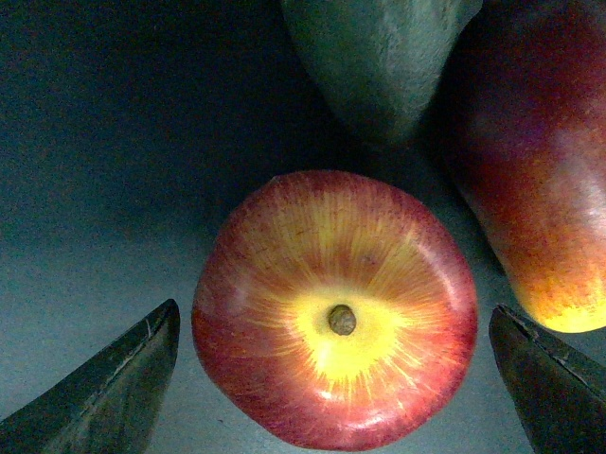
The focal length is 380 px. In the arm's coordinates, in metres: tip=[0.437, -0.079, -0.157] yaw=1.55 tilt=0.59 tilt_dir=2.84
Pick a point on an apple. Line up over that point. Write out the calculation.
Apple: pixel (335, 312)
Where the gripper would land: (332, 316)
Offset right in the image ≈ -0.003 m
Offset up in the image ≈ 0.004 m
Image right, in the arm's axes = (cos(yaw), sin(yaw)) = (cos(1.55), sin(1.55)) = (0.021, 1.000)
Image up, in the arm's axes = (-sin(yaw), cos(yaw)) = (-1.000, 0.021)
Move = offset right · image right + offset up · image up = -0.003 · (0.021, 1.000) + 0.004 · (-1.000, 0.021) = (-0.004, -0.003) m
Target = tip + move = (0.437, -0.079) + (-0.004, -0.003) = (0.433, -0.082) m
Distance to move = √((-0.004)² + (-0.003)²) = 0.005 m
Lined up already (within 0.02 m)? 0.005 < 0.02, so yes
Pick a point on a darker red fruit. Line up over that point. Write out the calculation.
Darker red fruit: pixel (530, 170)
Where the gripper would land: (332, 316)
Offset right in the image ≈ 0.057 m
Offset up in the image ≈ 0.042 m
Image right, in the arm's axes = (cos(yaw), sin(yaw)) = (cos(1.55), sin(1.55)) = (0.021, 1.000)
Image up, in the arm's axes = (-sin(yaw), cos(yaw)) = (-1.000, 0.021)
Move = offset right · image right + offset up · image up = 0.057 · (0.021, 1.000) + 0.042 · (-1.000, 0.021) = (-0.041, 0.058) m
Target = tip + move = (0.437, -0.079) + (-0.041, 0.058) = (0.396, -0.021) m
Distance to move = √((-0.041)² + 0.058²) = 0.071 m
Lined up already (within 0.02 m)? 0.071 ≥ 0.02, so no
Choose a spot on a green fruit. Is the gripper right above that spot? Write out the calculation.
Green fruit: pixel (379, 57)
Where the gripper would land: (332, 316)
Offset right in the image ≈ 0.012 m
Offset up in the image ≈ 0.071 m
Image right, in the arm's axes = (cos(yaw), sin(yaw)) = (cos(1.55), sin(1.55)) = (0.021, 1.000)
Image up, in the arm's axes = (-sin(yaw), cos(yaw)) = (-1.000, 0.021)
Move = offset right · image right + offset up · image up = 0.012 · (0.021, 1.000) + 0.071 · (-1.000, 0.021) = (-0.071, 0.013) m
Target = tip + move = (0.437, -0.079) + (-0.071, 0.013) = (0.366, -0.066) m
Distance to move = √((-0.071)² + 0.013²) = 0.072 m
Lined up (within 0.02 m)? 0.072 ≥ 0.02, so no
